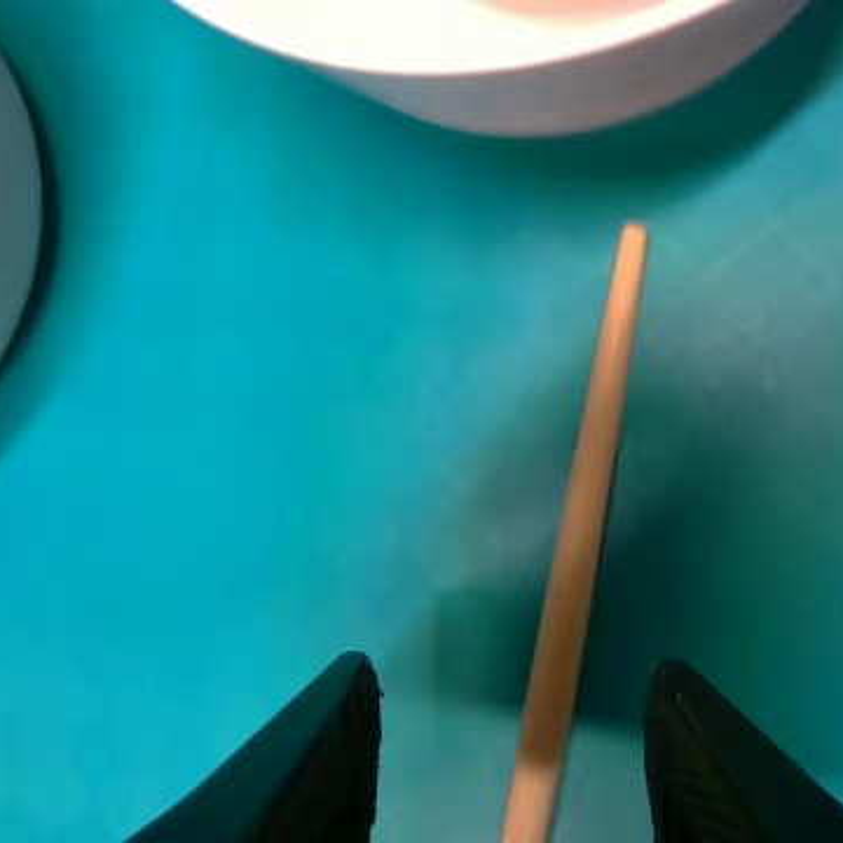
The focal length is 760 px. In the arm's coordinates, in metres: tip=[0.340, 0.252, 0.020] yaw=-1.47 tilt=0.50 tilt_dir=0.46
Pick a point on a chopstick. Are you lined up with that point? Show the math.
Chopstick: pixel (586, 511)
Spot straight below the gripper: (537, 645)
Error right in the image ≈ 0.008 m
Error up in the image ≈ 0.021 m
Image right, in the arm's axes = (cos(yaw), sin(yaw)) = (cos(-1.47), sin(-1.47)) = (0.101, -0.995)
Image up, in the arm's axes = (-sin(yaw), cos(yaw)) = (0.995, 0.101)
Move = error right · image right + error up · image up = 0.008 · (0.101, -0.995) + 0.021 · (0.995, 0.101) = (0.022, -0.006) m
New position = tip + move = (0.340, 0.252) + (0.022, -0.006) = (0.362, 0.246) m
Distance to move = √(0.022² + (-0.006)²) = 0.023 m
Lined up (within 0.02 m)? 0.023 ≥ 0.02, so no
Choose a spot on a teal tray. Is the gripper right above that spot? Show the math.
Teal tray: pixel (237, 492)
Spot straight below the gripper: (537, 645)
Error right in the image ≈ -0.053 m
Error up in the image ≈ 0.023 m
Image right, in the arm's axes = (cos(yaw), sin(yaw)) = (cos(-1.47), sin(-1.47)) = (0.101, -0.995)
Image up, in the arm's axes = (-sin(yaw), cos(yaw)) = (0.995, 0.101)
Move = error right · image right + error up · image up = -0.053 · (0.101, -0.995) + 0.023 · (0.995, 0.101) = (0.018, 0.055) m
New position = tip + move = (0.340, 0.252) + (0.018, 0.055) = (0.358, 0.307) m
Distance to move = √(0.018² + 0.055²) = 0.058 m
Lined up (within 0.02 m)? 0.058 ≥ 0.02, so no
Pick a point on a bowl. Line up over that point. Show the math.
Bowl: pixel (523, 69)
Spot straight below the gripper: (537, 645)
Error right in the image ≈ 0.005 m
Error up in the image ≈ 0.071 m
Image right, in the arm's axes = (cos(yaw), sin(yaw)) = (cos(-1.47), sin(-1.47)) = (0.101, -0.995)
Image up, in the arm's axes = (-sin(yaw), cos(yaw)) = (0.995, 0.101)
Move = error right · image right + error up · image up = 0.005 · (0.101, -0.995) + 0.071 · (0.995, 0.101) = (0.071, 0.002) m
New position = tip + move = (0.340, 0.252) + (0.071, 0.002) = (0.411, 0.254) m
Distance to move = √(0.071² + 0.002²) = 0.071 m
Lined up before the move (within 0.02 m)? 0.071 ≥ 0.02, so no
